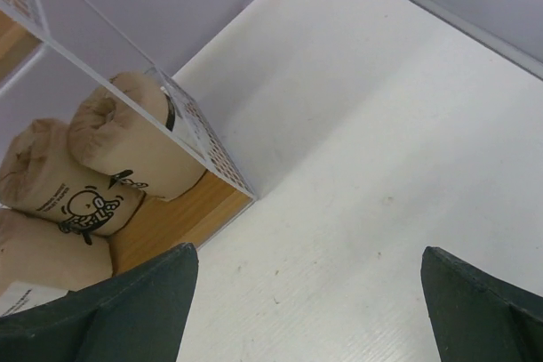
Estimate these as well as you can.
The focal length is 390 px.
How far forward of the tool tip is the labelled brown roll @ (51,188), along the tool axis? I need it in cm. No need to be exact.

Something like 19 centimeters.

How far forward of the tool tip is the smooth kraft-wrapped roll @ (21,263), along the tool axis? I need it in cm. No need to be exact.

Something like 11 centimeters.

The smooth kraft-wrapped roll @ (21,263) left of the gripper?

Yes.

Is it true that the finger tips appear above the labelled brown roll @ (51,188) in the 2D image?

No.

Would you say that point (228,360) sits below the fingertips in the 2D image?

Yes.

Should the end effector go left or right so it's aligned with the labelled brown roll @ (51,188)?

Hmm, left.

